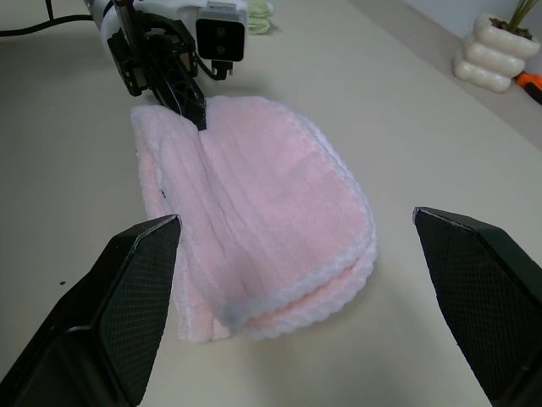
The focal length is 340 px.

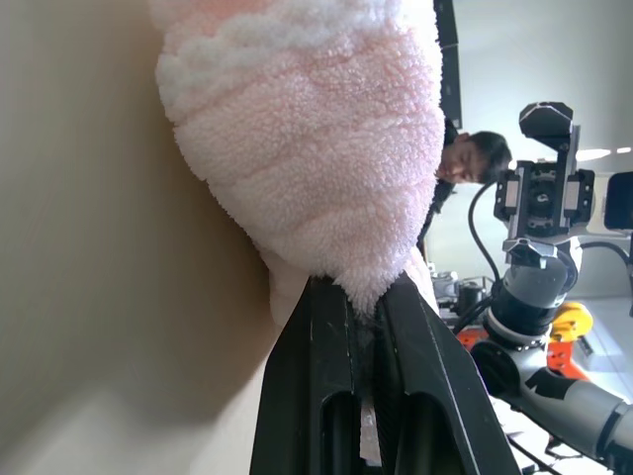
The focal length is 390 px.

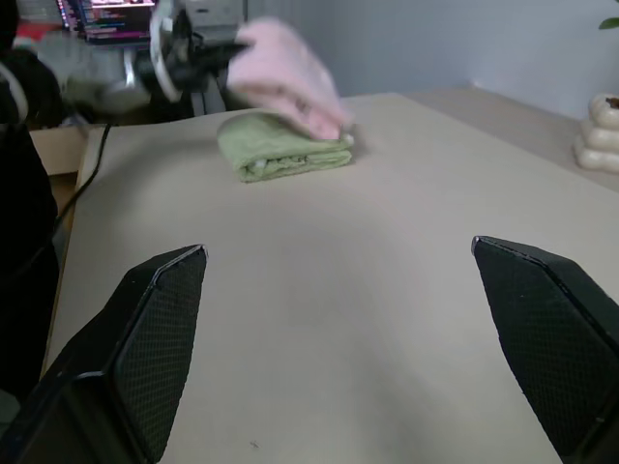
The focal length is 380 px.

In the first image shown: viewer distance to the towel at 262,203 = 205 millimetres
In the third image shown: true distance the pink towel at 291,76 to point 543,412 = 439 millimetres
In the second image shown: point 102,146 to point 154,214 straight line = 14 millimetres
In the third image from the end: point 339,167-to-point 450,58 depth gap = 375 millimetres
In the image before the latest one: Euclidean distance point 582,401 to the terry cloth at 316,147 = 413 millimetres
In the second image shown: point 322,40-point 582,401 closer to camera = Point 322,40
